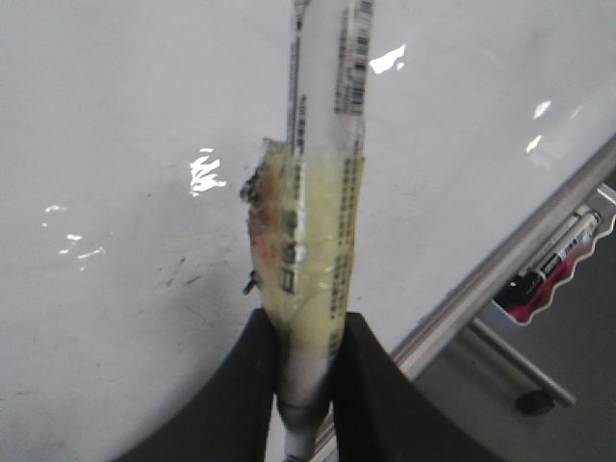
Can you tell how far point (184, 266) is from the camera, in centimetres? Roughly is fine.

17 cm.

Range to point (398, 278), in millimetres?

226 mm.

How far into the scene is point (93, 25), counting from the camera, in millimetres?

147 mm.

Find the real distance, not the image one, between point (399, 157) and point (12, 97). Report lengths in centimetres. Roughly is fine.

15 cm.

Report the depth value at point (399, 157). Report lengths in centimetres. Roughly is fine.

22 cm.

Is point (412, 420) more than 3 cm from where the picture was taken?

Yes.

